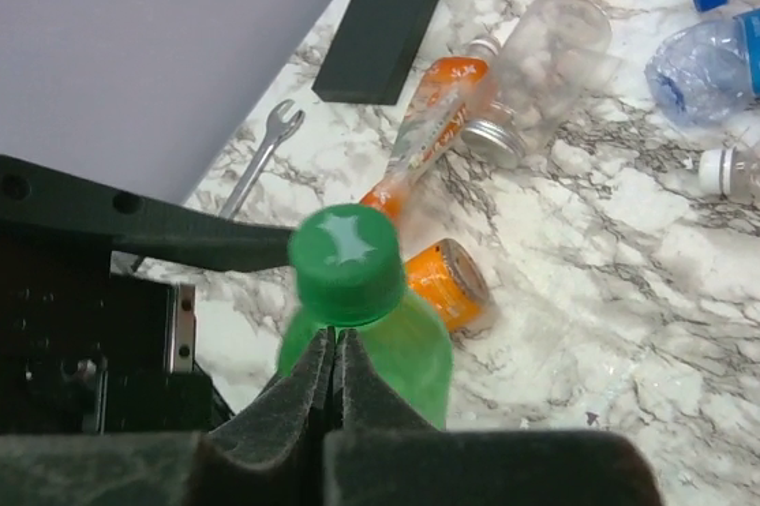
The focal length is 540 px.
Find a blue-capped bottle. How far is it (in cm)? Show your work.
Location: (715, 66)
Edges: (714, 20), (737, 110)
Size in the image = √((737 − 714)² + (110 − 20)²) = 93 px
True size ≈ 6.3 cm
Depth = focal length × true size / size in the image = 540 × 6.3 / 93 = 36.6 cm
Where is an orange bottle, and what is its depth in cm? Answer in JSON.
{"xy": [445, 96], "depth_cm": 44.6}
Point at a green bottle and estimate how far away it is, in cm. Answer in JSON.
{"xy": [351, 287], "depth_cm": 14.0}
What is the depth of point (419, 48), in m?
0.55
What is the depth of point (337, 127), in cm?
57.7
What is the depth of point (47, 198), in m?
0.17
